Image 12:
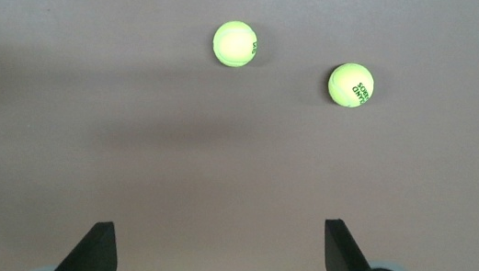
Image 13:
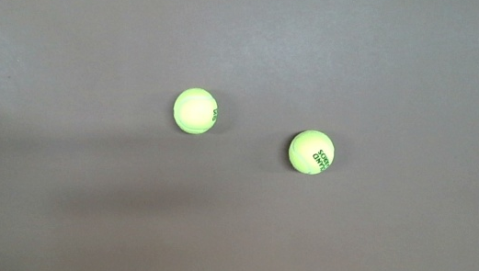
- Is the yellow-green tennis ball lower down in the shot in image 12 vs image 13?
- No.
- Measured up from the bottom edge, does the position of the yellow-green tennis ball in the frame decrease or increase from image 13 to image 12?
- Increase.
